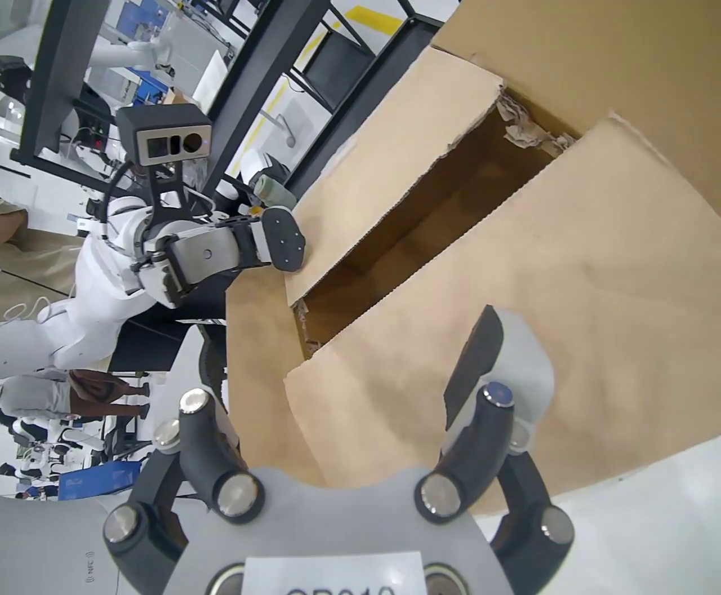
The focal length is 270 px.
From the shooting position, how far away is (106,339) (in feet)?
1.307

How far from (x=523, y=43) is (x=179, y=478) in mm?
272

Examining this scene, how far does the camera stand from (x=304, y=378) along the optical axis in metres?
0.228

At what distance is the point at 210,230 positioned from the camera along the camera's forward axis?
24.6 cm

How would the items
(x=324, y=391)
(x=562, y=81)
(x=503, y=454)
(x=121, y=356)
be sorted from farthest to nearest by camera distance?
(x=121, y=356) → (x=324, y=391) → (x=562, y=81) → (x=503, y=454)

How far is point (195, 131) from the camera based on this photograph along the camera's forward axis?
0.741 ft

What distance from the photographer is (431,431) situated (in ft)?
0.498

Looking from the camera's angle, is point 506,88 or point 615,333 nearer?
point 615,333

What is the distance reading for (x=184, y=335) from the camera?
71.1cm

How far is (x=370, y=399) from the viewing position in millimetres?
181

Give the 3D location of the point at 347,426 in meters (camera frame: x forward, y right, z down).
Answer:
(0.191, -0.005, 0.091)

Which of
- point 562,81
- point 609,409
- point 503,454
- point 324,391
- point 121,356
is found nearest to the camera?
point 503,454

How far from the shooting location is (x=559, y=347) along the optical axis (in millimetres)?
118

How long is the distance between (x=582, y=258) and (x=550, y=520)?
105 millimetres

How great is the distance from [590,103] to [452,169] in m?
0.184

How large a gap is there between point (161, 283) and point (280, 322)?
0.106 m

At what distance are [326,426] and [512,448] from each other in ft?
0.507

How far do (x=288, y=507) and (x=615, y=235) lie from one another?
6.10 inches

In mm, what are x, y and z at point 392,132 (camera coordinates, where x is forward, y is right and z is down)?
(220, 31, -135)

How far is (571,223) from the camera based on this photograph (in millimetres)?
122

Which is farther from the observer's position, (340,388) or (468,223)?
(468,223)

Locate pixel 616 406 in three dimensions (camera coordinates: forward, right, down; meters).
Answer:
(0.101, 0.103, 0.043)
